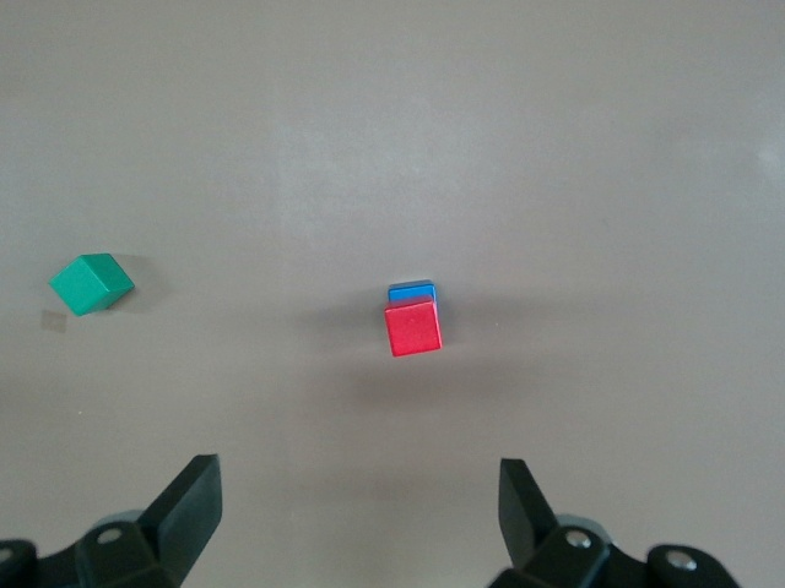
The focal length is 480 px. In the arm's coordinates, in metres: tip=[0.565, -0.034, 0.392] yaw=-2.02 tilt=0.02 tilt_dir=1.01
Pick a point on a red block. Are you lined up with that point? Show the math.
Red block: at (412, 319)
Where the gripper would land: (386, 322)
Offset right in the picture: about 0.025 m
Offset up in the picture: about 0.003 m
Picture right, in the arm's axes = (cos(yaw), sin(yaw)) = (cos(-2.02), sin(-2.02)) = (-0.434, -0.901)
Picture up, in the arm's axes = (-sin(yaw), cos(yaw)) = (0.901, -0.434)
Move = offset right * picture right + offset up * picture up = 0.025 * (-0.434, -0.901) + 0.003 * (0.901, -0.434) = (-0.008, -0.024) m
New position = tip + move = (0.565, -0.034) + (-0.008, -0.024) = (0.557, -0.058) m
Distance to move = sqrt((-0.008)^2 + (-0.024)^2) = 0.025 m
Lined up (within 0.02 m)? 0.025 >= 0.02, so no
